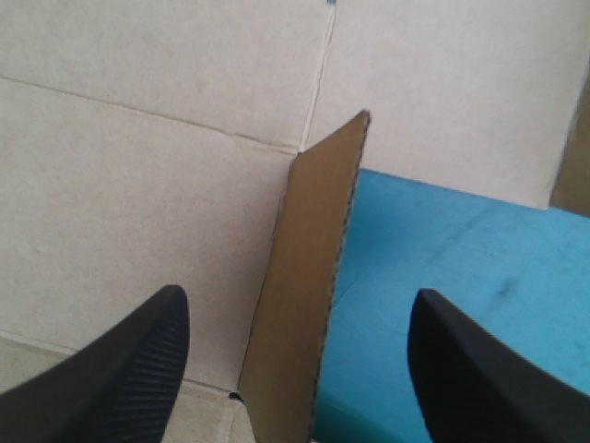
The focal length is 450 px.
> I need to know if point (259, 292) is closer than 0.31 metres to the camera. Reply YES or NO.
YES.
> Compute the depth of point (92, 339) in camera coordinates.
Approx. 0.198 metres.
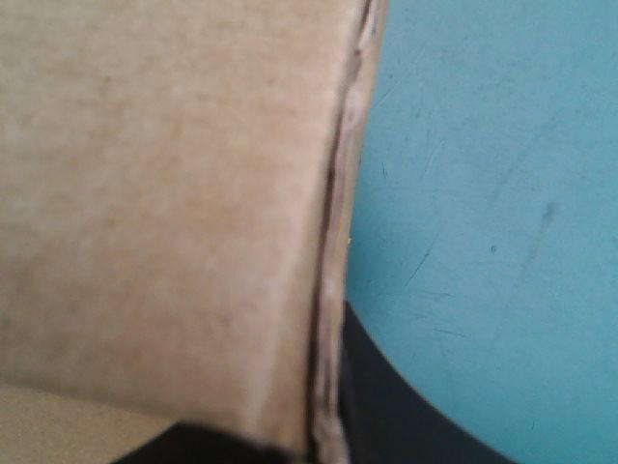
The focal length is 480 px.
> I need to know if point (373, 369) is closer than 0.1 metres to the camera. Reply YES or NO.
YES.
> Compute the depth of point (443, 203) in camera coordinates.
Approx. 0.269 metres.
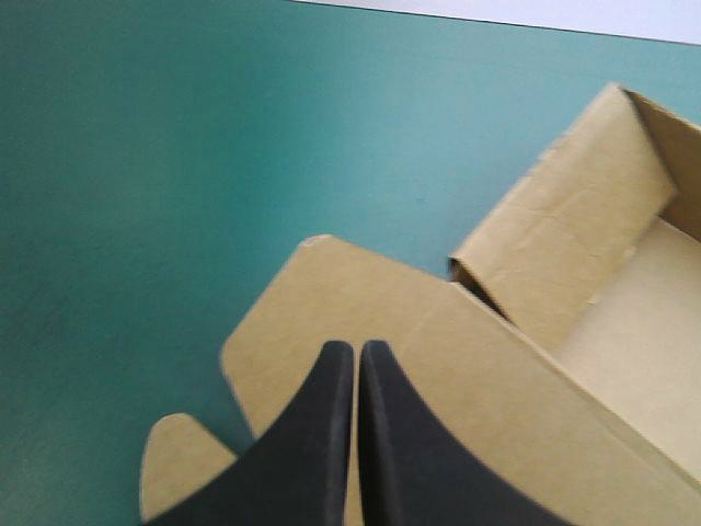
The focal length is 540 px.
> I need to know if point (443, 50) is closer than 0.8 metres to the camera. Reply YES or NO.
YES.
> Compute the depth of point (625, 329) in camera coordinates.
Approx. 0.410 metres.
